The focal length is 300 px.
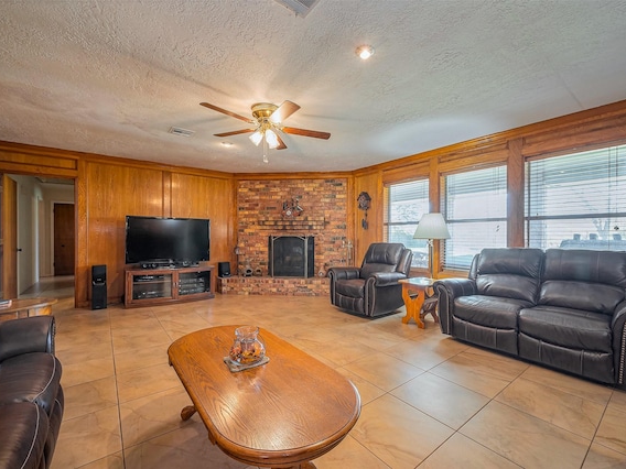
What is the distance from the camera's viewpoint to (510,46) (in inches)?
78.4

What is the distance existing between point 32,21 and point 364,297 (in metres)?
3.83

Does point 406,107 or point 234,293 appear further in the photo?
point 234,293

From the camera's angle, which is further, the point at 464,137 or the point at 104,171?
the point at 104,171

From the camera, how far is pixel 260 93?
2.66 m

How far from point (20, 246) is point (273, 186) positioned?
5027 millimetres

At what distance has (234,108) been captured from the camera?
118 inches

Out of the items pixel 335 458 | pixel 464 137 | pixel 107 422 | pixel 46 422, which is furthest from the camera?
pixel 464 137

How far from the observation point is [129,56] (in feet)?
7.21

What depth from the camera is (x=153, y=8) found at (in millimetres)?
1729

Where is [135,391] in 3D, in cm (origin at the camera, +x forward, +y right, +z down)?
(222, -128, 114)

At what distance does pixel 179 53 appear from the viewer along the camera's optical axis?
2138mm

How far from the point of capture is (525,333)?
2530mm

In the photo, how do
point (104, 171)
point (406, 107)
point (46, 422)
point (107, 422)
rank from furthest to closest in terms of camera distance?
point (104, 171)
point (406, 107)
point (107, 422)
point (46, 422)

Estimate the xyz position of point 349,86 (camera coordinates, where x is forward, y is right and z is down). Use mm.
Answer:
(2551, 324, -1275)

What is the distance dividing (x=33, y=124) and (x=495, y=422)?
5.25 metres

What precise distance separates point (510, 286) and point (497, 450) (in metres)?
1.94

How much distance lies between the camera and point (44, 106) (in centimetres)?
304

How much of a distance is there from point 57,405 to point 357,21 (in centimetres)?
271

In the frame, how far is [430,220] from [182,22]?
322 centimetres

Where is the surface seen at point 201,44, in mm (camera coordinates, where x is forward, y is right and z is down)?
(2036, -745, -1277)

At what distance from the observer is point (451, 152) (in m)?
4.18

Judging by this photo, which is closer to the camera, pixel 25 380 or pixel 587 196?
pixel 25 380
